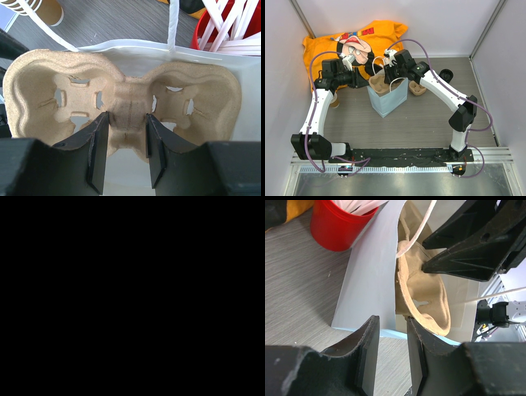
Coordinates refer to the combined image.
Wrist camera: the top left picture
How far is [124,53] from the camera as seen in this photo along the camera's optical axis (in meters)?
0.15

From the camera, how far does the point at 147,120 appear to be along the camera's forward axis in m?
0.14

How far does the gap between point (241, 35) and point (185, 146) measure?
25.0 centimetres

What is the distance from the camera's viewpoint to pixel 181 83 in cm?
15.2

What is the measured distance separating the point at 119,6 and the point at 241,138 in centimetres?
39.1

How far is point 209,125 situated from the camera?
0.16 m

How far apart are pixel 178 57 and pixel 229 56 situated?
40 mm

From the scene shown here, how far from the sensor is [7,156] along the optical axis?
3.2cm

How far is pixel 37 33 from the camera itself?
460 mm

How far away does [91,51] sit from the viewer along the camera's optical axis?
140mm

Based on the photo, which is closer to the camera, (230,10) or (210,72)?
(210,72)

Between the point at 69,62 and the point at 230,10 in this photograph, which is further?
the point at 230,10

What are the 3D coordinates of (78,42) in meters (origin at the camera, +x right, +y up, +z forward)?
(-0.143, 0.149, 0.428)

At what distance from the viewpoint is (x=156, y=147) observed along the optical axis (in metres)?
0.09

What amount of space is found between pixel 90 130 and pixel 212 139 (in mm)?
122

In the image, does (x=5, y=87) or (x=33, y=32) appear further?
(x=33, y=32)

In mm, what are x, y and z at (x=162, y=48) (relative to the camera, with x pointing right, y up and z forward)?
(26, 41, 132)
